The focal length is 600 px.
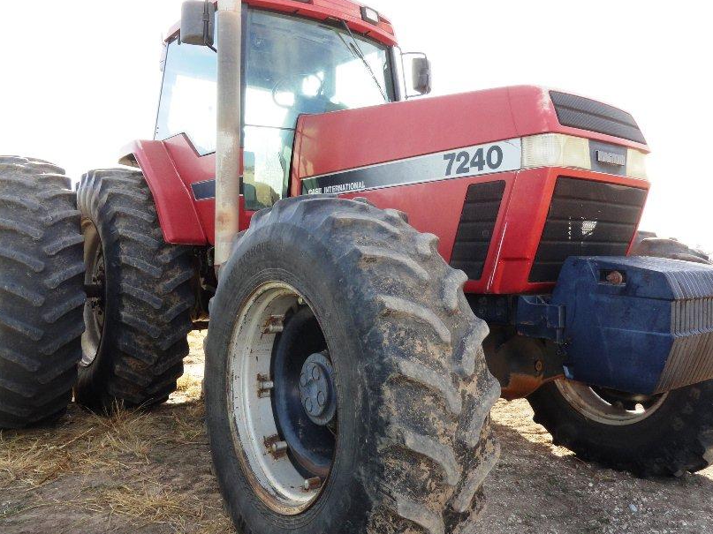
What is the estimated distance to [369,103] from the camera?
11.5 ft

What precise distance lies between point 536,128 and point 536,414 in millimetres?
1993

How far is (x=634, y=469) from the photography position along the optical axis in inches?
124

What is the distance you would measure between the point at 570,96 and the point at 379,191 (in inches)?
35.3

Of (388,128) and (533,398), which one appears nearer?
(388,128)

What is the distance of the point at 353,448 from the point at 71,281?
2237mm

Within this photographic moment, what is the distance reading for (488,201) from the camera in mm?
2445

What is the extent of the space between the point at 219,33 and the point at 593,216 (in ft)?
6.20

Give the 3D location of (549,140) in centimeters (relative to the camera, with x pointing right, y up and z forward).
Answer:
(74, 49, 231)

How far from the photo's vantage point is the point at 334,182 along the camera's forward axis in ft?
9.60

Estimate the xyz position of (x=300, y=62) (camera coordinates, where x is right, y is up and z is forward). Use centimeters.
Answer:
(-31, 114, 329)

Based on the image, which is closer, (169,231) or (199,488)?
(199,488)

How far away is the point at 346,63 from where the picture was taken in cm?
344

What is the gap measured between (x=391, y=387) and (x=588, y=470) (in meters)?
2.08

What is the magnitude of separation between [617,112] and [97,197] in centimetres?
301

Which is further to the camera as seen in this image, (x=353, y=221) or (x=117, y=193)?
(x=117, y=193)

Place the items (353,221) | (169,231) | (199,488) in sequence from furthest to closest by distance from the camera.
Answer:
(169,231) → (199,488) → (353,221)

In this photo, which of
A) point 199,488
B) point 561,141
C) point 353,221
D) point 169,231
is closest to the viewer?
point 353,221

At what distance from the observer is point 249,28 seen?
3.17 meters

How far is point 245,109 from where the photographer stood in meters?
3.15

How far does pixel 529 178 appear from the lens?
2.33 metres

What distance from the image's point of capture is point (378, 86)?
11.7 feet

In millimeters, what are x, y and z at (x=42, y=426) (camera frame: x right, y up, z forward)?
(-1883, -957, 3652)
